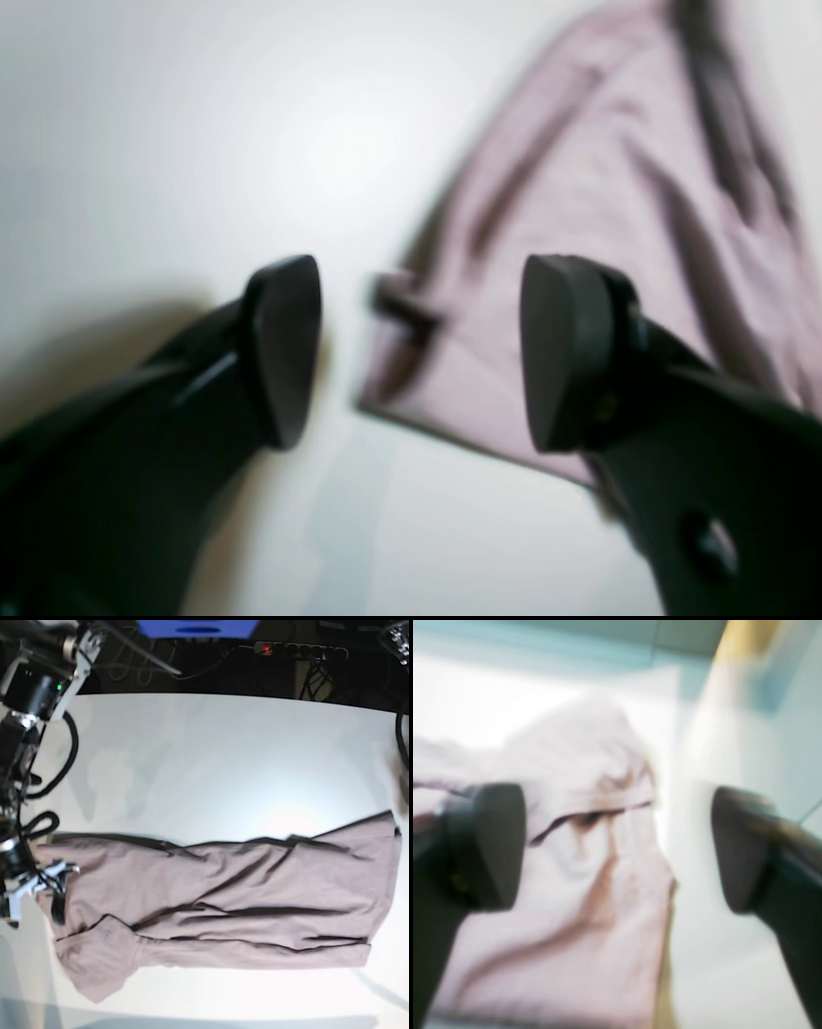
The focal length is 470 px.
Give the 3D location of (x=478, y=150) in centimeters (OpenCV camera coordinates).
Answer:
(2.9, -6.7, 19.7)

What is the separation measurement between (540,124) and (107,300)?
18.6 centimetres

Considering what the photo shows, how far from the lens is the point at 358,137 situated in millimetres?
171

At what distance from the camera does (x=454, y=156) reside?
194mm

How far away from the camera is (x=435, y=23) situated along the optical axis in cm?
18.5

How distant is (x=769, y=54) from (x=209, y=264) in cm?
41.4

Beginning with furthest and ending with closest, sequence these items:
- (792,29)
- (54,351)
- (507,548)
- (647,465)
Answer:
(792,29), (507,548), (54,351), (647,465)

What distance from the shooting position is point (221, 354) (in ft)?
0.262

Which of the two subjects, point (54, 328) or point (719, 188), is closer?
point (54, 328)

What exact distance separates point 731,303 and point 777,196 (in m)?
0.109

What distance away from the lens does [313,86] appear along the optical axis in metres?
0.161

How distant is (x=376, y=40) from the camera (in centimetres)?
17.2

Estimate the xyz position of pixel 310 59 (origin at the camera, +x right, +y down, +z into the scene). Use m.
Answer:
(-0.034, -0.085, 0.160)

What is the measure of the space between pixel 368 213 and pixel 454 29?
8.6 cm

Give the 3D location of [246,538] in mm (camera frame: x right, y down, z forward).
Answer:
(-55, 78, 157)

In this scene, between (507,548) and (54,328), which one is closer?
(54,328)

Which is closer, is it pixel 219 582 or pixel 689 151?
pixel 219 582

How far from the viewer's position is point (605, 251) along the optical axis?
24.5 centimetres

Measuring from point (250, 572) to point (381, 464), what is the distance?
0.189ft

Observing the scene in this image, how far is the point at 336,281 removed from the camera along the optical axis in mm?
169

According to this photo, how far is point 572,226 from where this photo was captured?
0.229 meters

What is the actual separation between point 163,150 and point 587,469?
242 millimetres

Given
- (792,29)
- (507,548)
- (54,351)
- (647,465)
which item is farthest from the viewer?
(792,29)
